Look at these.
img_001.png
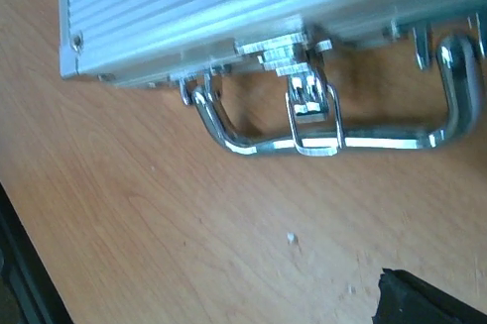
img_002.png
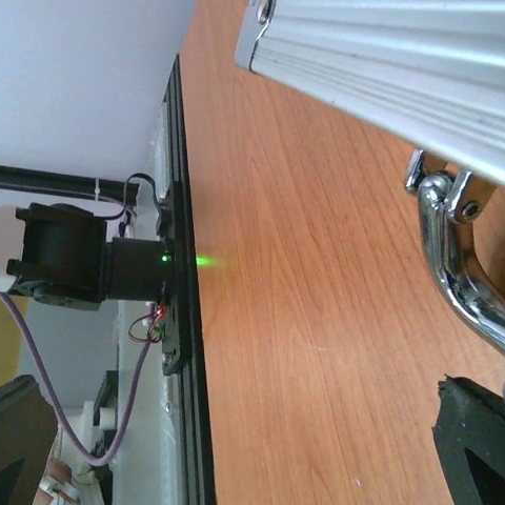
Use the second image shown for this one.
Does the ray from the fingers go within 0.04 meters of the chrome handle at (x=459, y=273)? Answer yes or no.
no
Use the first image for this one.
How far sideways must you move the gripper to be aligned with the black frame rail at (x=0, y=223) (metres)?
0.199 meters left
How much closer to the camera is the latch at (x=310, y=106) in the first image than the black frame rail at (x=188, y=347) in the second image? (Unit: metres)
0.215 meters
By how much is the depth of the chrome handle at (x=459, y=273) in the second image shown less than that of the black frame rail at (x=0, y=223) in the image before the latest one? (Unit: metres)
0.298 meters
